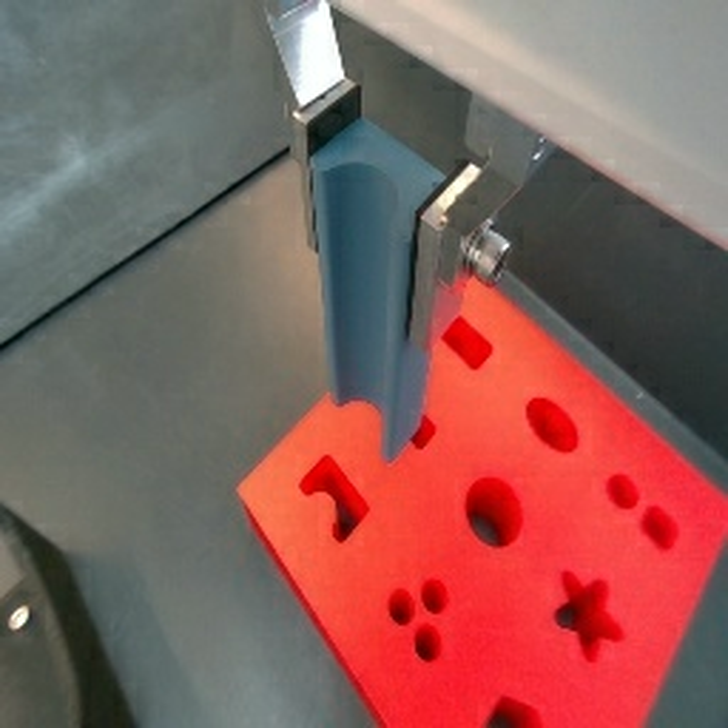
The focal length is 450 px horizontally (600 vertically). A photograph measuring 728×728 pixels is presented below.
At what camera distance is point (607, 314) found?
378 millimetres

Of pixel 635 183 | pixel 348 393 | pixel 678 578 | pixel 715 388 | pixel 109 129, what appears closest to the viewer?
pixel 635 183

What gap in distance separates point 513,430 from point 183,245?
34.1 cm

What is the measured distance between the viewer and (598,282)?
0.374m

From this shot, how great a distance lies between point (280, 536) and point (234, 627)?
6.7 centimetres

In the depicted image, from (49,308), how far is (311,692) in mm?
344

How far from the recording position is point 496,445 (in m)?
0.299

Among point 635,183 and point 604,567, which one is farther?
point 604,567

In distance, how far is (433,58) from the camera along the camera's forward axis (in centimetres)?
8.6

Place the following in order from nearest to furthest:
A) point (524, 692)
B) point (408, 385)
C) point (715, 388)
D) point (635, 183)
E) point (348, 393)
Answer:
point (635, 183) < point (408, 385) < point (348, 393) < point (524, 692) < point (715, 388)

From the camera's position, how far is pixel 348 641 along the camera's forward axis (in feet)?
0.807

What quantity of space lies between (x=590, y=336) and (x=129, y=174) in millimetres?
452

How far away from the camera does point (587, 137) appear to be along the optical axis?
71 millimetres

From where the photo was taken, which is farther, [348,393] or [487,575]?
[487,575]

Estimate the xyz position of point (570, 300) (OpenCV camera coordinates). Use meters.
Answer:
(0.193, -0.043, 0.399)

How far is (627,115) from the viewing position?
6.6 centimetres

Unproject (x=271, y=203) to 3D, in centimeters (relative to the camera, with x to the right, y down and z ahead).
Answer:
(-9.1, -13.0, 47.7)

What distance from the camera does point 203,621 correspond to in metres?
0.296

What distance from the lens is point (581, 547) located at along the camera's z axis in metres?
0.269

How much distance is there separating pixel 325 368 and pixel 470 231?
0.282m

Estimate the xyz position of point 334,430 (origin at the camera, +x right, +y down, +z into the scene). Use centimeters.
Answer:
(-1.5, 3.4, 30.3)

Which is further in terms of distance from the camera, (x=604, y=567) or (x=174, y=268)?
(x=174, y=268)

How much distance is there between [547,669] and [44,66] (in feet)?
1.754
